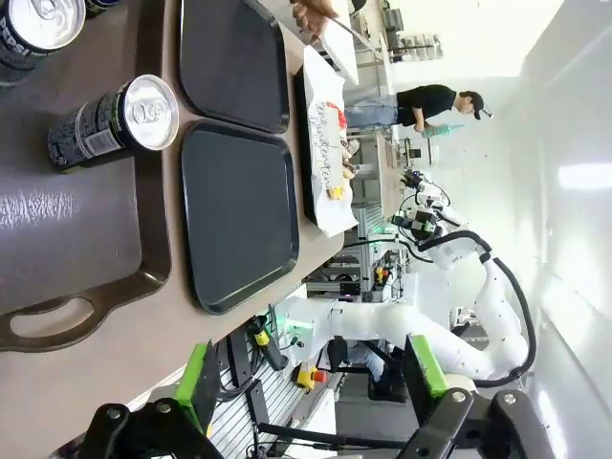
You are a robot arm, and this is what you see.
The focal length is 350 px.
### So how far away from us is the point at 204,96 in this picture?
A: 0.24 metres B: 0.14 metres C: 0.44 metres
C

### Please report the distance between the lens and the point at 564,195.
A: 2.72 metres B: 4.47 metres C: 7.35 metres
A

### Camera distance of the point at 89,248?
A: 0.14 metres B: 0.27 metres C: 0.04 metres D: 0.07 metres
B

